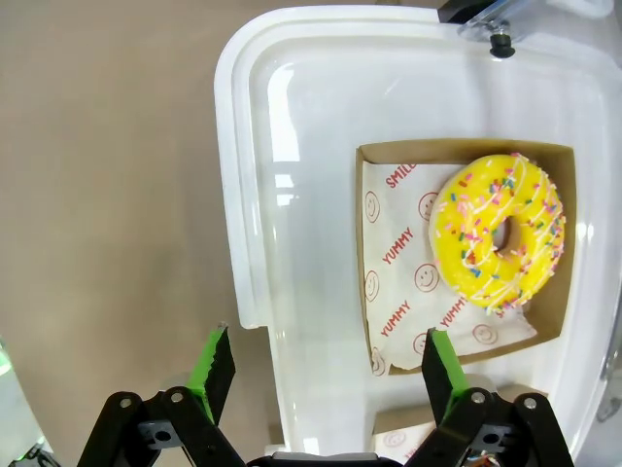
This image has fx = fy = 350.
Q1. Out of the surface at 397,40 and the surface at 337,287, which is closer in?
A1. The surface at 397,40.

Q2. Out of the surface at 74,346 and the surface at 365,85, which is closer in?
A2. The surface at 365,85.

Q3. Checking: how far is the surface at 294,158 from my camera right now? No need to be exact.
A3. 8 inches.

